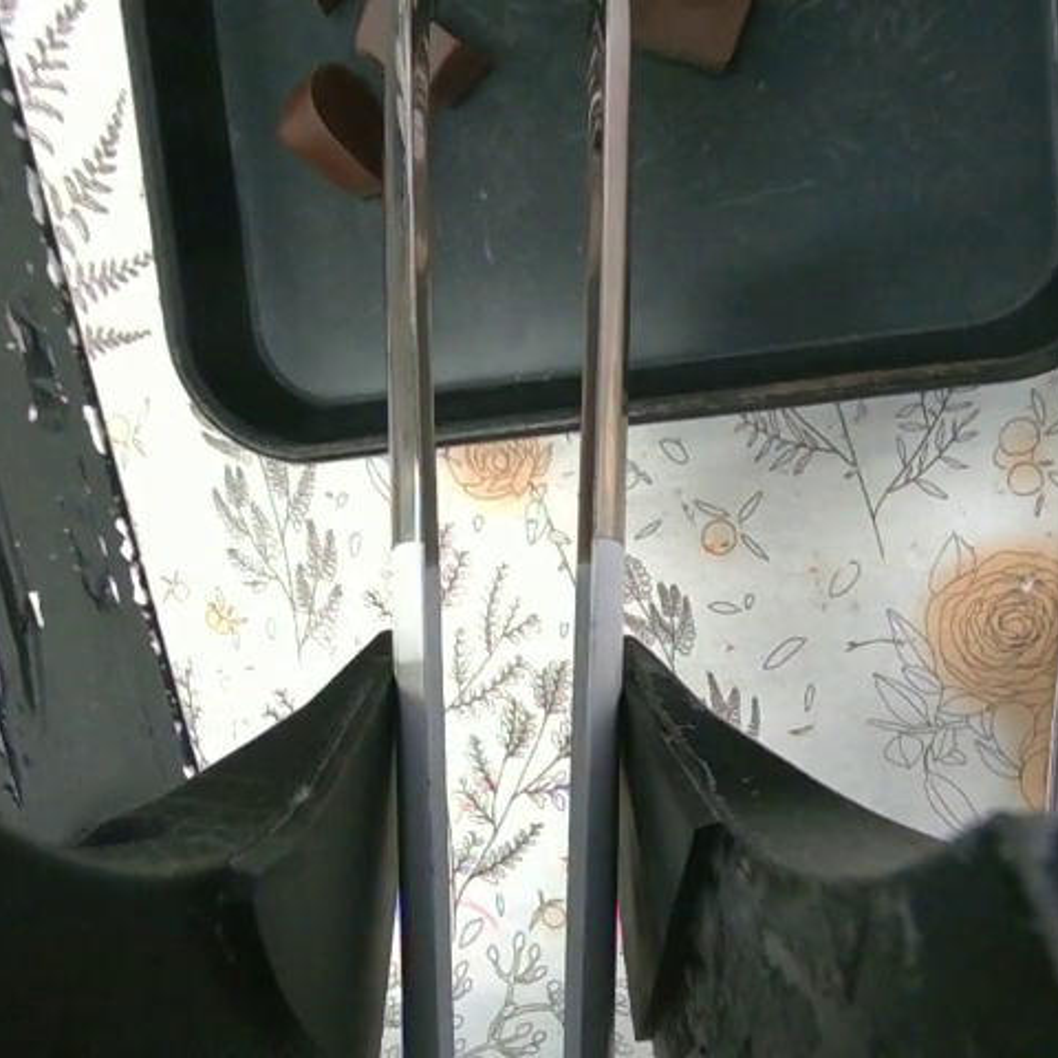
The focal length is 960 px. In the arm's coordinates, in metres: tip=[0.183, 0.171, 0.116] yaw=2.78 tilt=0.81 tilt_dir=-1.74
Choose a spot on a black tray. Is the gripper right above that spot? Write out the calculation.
Black tray: at (911, 186)
Where the gripper would land: (597, 571)
Error right in the image ≈ 0.077 m
Error up in the image ≈ 0.098 m
Image right, in the arm's axes = (cos(yaw), sin(yaw)) = (cos(2.78), sin(2.78)) = (-0.935, 0.354)
Image up, in the arm's axes = (-sin(yaw), cos(yaw)) = (-0.354, -0.935)
Move = error right * image right + error up * image up = 0.077 * (-0.935, 0.354) + 0.098 * (-0.354, -0.935) = (-0.107, -0.064) m
Goal = tip + move = (0.183, 0.171) + (-0.107, -0.064) = (0.076, 0.107) m
Length of the move = sqrt((-0.107)^2 + (-0.064)^2) = 0.125 m
Lined up (within 0.02 m)? 0.125 >= 0.02, so no
